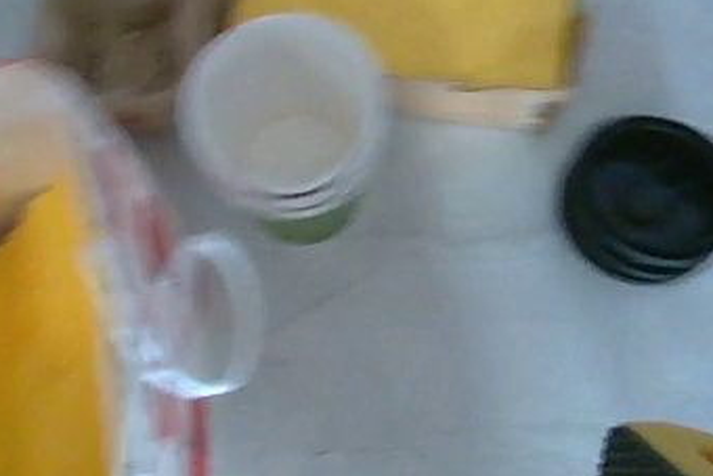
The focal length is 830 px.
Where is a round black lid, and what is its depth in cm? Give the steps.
Pixel: (651, 196)
Edge pixels: (588, 138), (707, 257)
Size in pixels = sqrt((707 - 588)^2 + (257 - 138)^2) = 168 px
Real size ≈ 8.4 cm
Depth = focal length * real size / size in pixels = 830 * 8.4 / 168 = 41.5 cm
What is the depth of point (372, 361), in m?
0.46
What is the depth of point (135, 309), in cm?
22.8
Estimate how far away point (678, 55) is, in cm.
50.7
